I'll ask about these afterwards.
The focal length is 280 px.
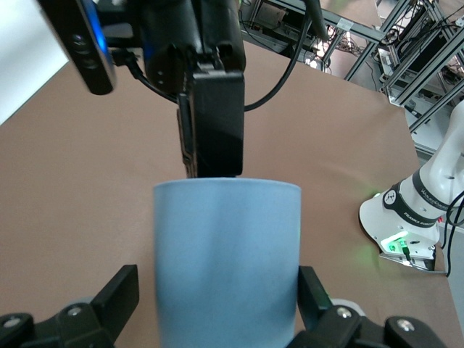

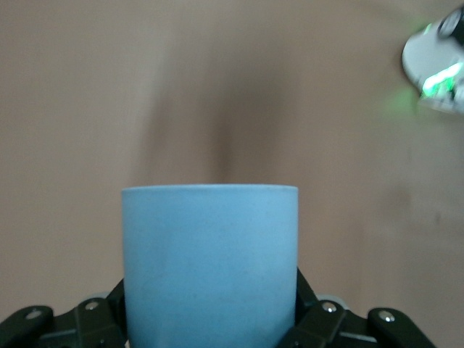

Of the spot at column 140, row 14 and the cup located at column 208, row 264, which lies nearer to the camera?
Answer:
cup located at column 208, row 264
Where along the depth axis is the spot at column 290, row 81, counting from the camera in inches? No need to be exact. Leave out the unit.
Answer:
23
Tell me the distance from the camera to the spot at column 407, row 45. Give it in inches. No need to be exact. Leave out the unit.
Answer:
26
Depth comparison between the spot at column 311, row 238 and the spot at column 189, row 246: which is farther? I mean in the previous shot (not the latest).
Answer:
spot at column 311, row 238
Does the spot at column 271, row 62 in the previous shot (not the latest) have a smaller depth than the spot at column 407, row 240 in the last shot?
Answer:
no
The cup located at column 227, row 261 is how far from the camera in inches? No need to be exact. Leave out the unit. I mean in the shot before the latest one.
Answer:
5
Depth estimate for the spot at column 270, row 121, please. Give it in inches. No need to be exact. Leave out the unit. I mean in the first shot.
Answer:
36
